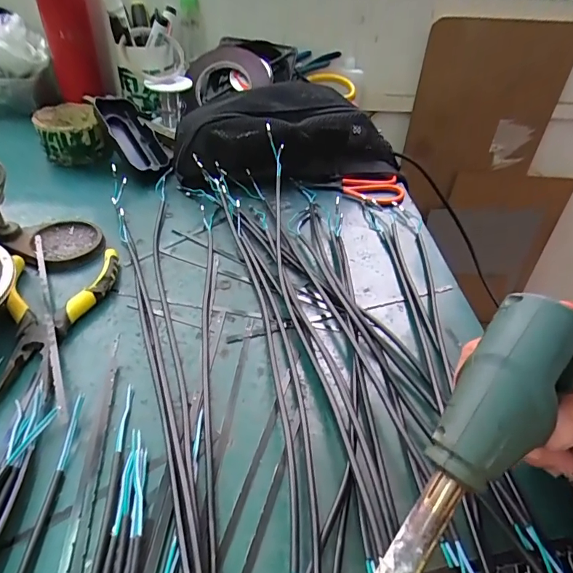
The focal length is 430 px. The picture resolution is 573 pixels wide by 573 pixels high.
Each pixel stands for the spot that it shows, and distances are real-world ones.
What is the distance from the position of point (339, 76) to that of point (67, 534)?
0.581m

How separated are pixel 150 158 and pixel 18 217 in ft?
0.524

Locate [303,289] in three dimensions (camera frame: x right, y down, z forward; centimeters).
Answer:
(1.5, 0.3, 38.2)

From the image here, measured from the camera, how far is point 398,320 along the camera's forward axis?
0.363 m

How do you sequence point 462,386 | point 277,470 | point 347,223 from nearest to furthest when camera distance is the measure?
1. point 462,386
2. point 277,470
3. point 347,223

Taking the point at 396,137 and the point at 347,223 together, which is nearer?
the point at 347,223

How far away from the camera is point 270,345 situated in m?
0.333

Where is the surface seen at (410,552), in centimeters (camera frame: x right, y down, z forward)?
(5.0, 10.7, 17.1)

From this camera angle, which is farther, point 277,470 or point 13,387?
point 13,387

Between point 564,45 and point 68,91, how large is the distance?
74.9 centimetres

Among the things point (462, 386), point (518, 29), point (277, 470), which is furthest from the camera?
point (518, 29)

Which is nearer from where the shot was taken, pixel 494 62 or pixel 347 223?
pixel 347 223

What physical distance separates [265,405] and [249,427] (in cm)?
1.9

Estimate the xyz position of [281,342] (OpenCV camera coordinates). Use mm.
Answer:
(-4, 45, 337)

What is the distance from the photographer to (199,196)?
1.541ft

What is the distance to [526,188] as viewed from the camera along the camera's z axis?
2.478ft

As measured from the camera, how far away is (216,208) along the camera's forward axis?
0.458m

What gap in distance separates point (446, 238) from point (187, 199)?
528 mm

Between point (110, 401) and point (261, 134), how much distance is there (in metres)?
0.318

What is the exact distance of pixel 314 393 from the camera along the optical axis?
0.999ft

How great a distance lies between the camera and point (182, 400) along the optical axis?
11.47 inches

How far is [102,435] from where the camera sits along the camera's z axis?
0.881 ft

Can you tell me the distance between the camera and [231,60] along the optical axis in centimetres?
55.9
